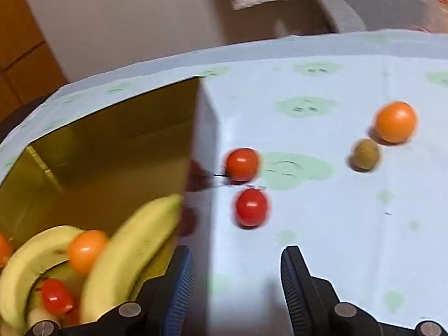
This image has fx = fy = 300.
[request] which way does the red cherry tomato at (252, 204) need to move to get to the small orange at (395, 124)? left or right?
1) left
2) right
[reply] 2
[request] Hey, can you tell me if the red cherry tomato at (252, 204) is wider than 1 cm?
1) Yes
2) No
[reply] 1
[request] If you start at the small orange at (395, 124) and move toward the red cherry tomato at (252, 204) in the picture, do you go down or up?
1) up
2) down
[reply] 2
